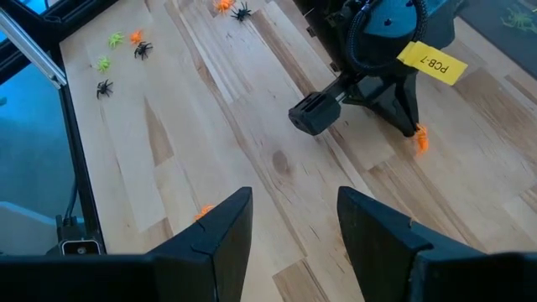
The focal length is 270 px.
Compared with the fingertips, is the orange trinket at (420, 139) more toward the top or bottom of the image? Top
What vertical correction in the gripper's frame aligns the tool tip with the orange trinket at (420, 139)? Down: 32 millimeters
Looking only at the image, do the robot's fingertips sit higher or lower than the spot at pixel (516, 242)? Higher
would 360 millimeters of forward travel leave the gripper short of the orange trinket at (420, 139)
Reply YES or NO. NO
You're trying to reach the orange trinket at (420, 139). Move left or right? Right
